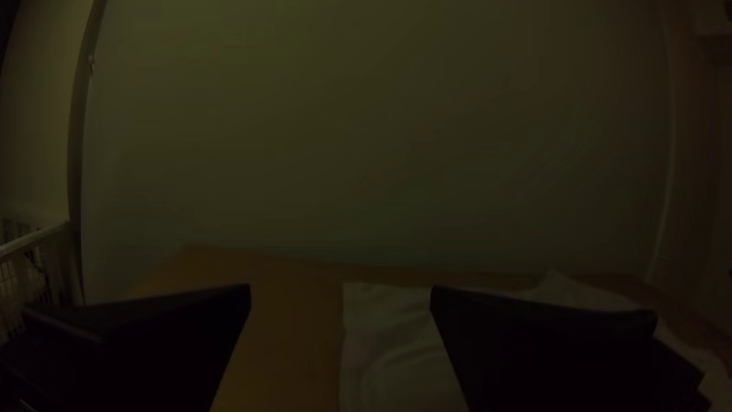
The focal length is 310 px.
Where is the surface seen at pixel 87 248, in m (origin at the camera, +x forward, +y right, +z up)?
(0.523, -0.693, -0.104)

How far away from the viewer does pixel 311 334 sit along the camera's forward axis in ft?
1.069

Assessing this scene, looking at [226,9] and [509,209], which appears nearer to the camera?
[226,9]

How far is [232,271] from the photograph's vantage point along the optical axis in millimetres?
448

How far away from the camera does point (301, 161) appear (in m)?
0.557

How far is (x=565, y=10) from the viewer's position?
1.827ft

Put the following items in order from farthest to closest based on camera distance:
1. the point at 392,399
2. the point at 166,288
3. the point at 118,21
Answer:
1. the point at 118,21
2. the point at 166,288
3. the point at 392,399

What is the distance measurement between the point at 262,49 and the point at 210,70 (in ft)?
0.357

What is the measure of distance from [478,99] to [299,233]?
0.455 metres

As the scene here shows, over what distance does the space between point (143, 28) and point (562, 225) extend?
43.22 inches

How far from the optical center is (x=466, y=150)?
59.4 centimetres

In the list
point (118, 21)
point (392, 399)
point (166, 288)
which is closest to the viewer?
point (392, 399)

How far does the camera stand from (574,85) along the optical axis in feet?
1.957

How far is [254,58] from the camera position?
19.91 inches

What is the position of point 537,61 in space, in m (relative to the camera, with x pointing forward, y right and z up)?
(0.573, 0.405, 0.336)

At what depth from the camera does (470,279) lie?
0.563m

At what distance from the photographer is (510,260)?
2.166 ft

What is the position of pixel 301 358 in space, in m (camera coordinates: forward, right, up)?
(0.282, -0.065, -0.157)

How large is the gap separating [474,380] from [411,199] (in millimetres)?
534

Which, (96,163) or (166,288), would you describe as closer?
(166,288)

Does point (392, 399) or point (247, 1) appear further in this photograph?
point (247, 1)

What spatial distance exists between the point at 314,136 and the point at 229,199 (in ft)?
0.673

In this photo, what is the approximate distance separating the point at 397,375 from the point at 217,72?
0.582m
